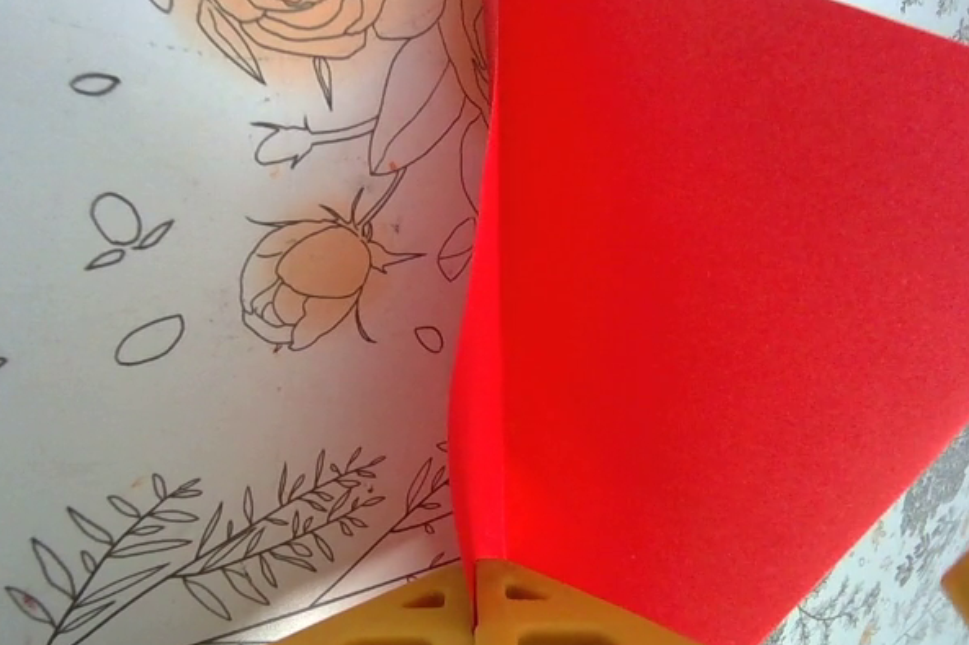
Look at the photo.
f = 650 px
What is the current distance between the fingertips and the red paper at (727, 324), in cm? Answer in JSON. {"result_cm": 6}
